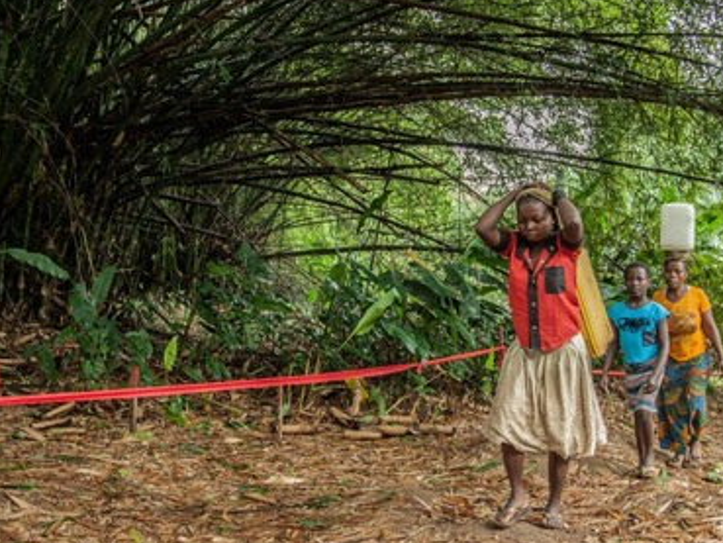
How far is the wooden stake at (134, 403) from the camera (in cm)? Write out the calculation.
Endpoints: (134, 365), (134, 432)
Physical size ~ 26.4 cm
Size in the image = 432 - 365 = 67 px
Focal length ~ 950 px
Distance from the camera = focal length * physical size / size in the image = 950 * 26.4 / 67 = 374.3 cm
